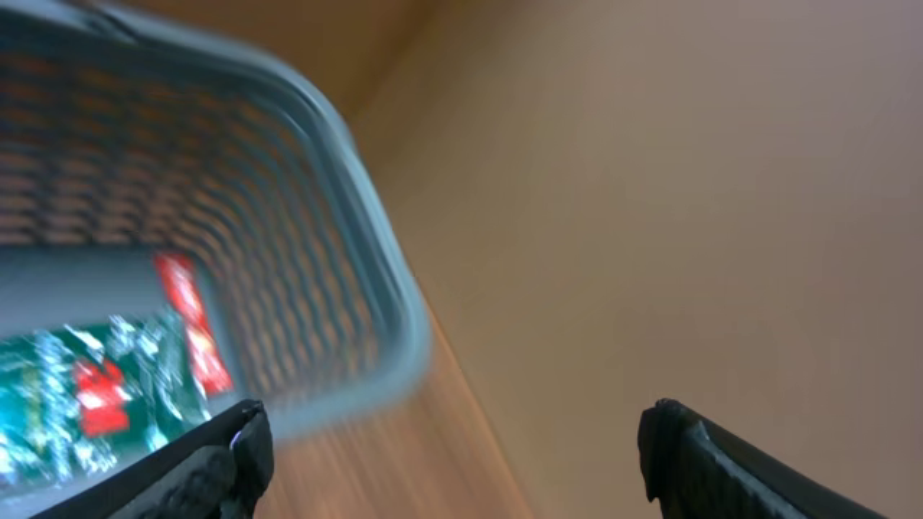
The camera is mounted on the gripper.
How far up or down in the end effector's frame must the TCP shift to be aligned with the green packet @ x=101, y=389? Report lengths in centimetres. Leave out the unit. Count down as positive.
20.4

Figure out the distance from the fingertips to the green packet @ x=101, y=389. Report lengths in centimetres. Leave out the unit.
44.2

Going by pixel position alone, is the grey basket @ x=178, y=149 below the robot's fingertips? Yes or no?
No

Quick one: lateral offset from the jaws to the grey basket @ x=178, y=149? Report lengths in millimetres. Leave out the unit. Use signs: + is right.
-243

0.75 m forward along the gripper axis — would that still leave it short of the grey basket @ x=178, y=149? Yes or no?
No

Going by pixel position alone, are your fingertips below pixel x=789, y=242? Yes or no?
Yes

